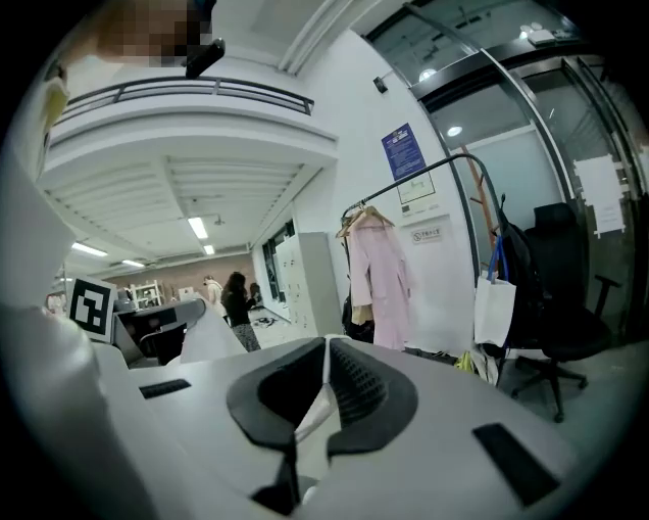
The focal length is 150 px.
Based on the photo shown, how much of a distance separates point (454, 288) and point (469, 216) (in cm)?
59.2

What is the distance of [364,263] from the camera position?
898mm

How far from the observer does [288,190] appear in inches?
105.22

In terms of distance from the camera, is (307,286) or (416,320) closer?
(416,320)

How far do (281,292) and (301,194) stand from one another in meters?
3.153

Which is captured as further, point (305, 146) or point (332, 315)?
point (332, 315)

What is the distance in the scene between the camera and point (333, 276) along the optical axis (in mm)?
2088

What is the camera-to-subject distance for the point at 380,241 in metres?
1.032

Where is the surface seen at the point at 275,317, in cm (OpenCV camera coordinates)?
(-153.7, 176.9, 452.1)

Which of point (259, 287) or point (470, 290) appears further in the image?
point (259, 287)

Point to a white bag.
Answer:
[493,311]

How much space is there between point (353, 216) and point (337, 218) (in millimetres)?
858

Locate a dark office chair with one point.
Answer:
(558,325)

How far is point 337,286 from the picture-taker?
2.084 meters

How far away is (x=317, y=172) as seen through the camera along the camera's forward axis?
2060 mm

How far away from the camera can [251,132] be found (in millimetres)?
1122

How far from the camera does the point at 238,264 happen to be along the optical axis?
5291 mm

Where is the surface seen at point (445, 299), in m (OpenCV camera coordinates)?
(0.979, 0.322, 1.041)

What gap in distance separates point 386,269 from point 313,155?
1.483m
